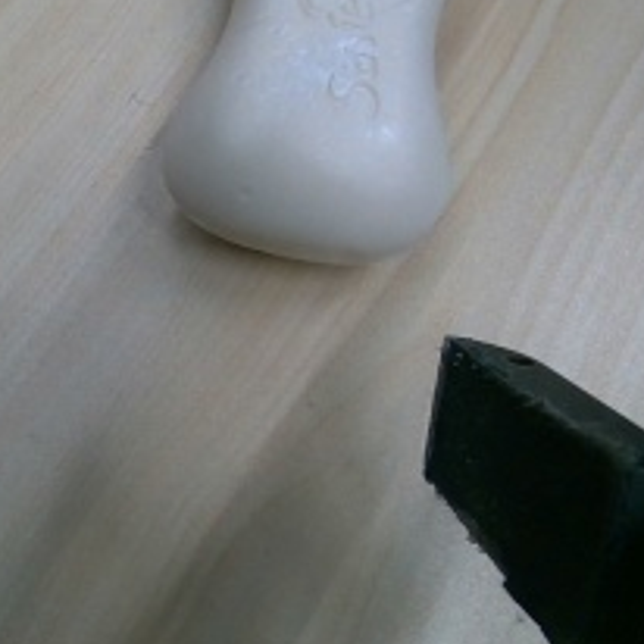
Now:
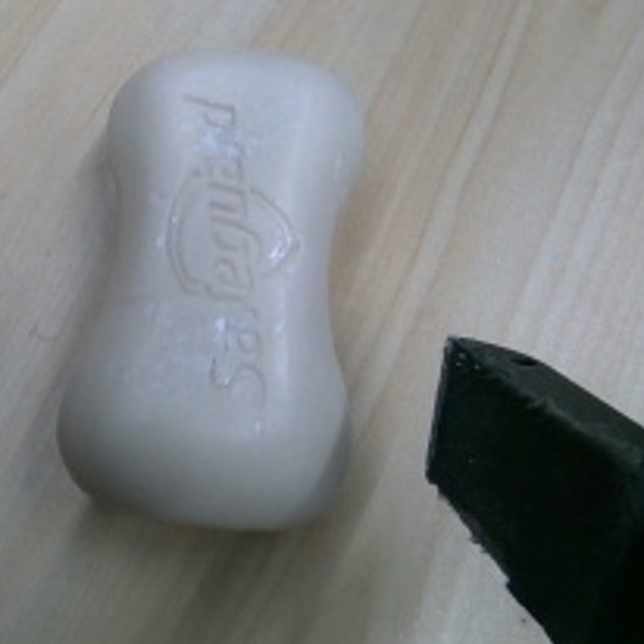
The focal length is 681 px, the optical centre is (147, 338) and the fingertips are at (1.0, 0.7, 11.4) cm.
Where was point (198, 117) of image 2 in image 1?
out of view
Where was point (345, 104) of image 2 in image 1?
out of view
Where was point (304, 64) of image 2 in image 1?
out of view
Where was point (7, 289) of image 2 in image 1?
[109, 59]
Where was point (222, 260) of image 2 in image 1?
out of view
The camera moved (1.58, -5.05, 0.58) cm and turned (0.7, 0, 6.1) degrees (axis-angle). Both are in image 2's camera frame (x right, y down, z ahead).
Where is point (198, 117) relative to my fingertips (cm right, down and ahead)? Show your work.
Match in image 1: out of view, so can't triangulate
Depth by eye ≈ 12.4 cm
Right of the camera = (x - centre x) × depth / focal length = (198 - 147) × 12.4 / 681 = 0.9 cm
Down from the camera = (y - centre y) × depth / focal length = (117 - 338) × 12.4 / 681 = -4.0 cm
From the fingertips = (right, down, depth) - fingertips = (0.9, -4.0, 12.4) - (1.0, 0.7, 11.4) = (-0.1, -4.7, 1.0) cm
Between the fingers? no
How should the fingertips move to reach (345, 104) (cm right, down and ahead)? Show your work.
Match in image 1: out of view, so can't triangulate
Depth by eye ≈ 12.9 cm
Right of the camera = (x - centre x) × depth / focal length = (345 - 147) × 12.9 / 681 = 3.8 cm
Down from the camera = (y - centre y) × depth / focal length = (104 - 338) × 12.9 / 681 = -4.4 cm
From the fingertips = (right, down, depth) - fingertips = (3.8, -4.4, 12.9) - (1.0, 0.7, 11.4) = (2.8, -5.1, 1.5) cm
Between the fingers? no
